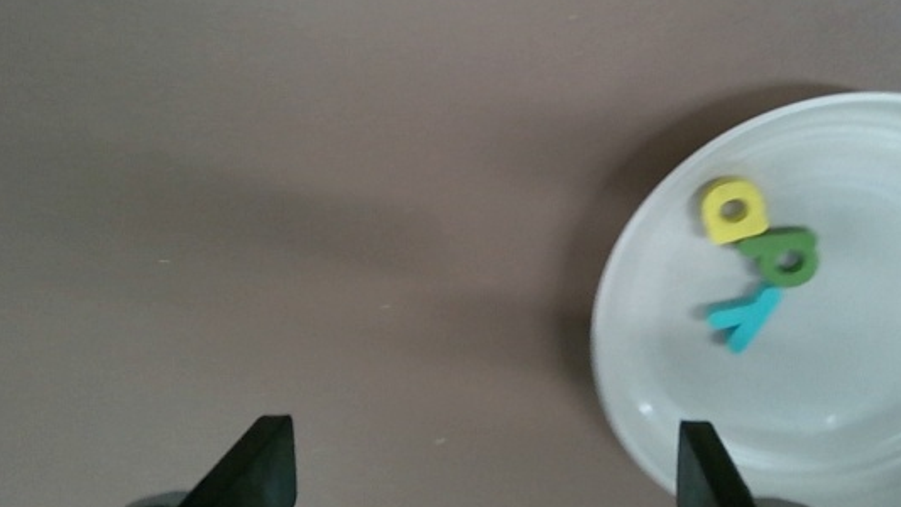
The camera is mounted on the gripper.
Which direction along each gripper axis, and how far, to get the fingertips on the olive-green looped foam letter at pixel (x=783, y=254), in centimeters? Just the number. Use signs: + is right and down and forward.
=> (11.6, -2.3, 11.3)
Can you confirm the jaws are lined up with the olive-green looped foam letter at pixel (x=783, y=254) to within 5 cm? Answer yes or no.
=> no
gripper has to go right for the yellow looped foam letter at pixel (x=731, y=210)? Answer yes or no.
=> yes
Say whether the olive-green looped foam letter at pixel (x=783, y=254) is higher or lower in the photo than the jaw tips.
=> higher
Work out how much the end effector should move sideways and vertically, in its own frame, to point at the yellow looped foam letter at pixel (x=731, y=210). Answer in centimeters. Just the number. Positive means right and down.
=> (9.2, -4.2)
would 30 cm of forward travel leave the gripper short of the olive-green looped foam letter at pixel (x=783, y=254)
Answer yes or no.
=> no
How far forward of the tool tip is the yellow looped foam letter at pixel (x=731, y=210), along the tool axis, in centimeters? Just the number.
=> 10.8
